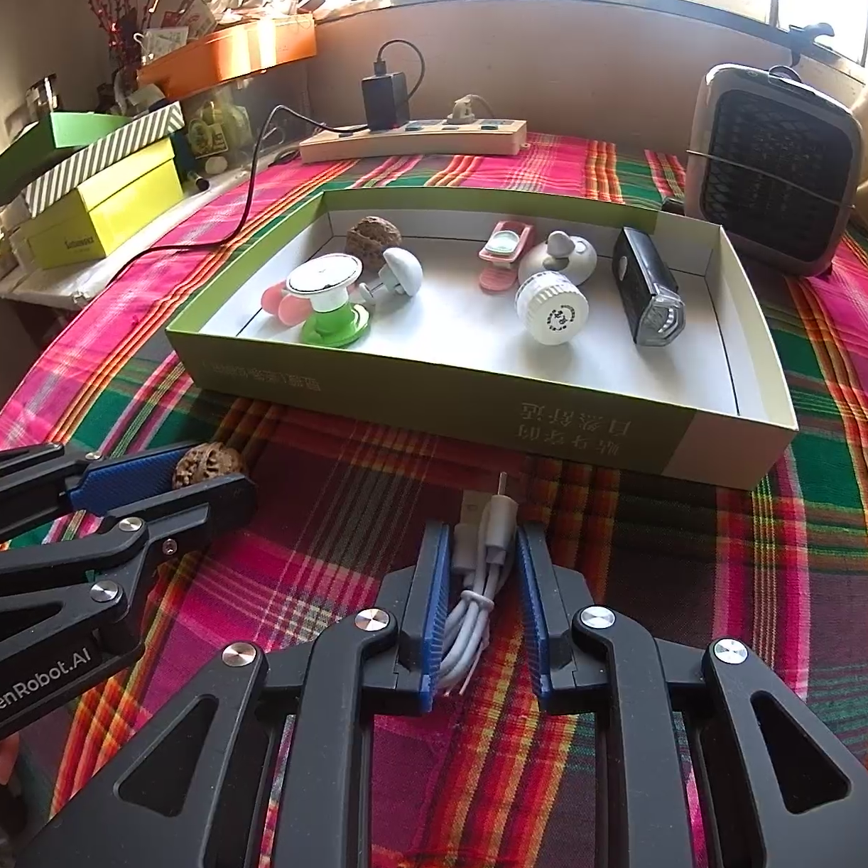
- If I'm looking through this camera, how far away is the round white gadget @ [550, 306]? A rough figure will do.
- 165 millimetres
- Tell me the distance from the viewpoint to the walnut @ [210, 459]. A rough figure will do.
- 129 millimetres
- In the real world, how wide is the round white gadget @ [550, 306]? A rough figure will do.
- 30 millimetres
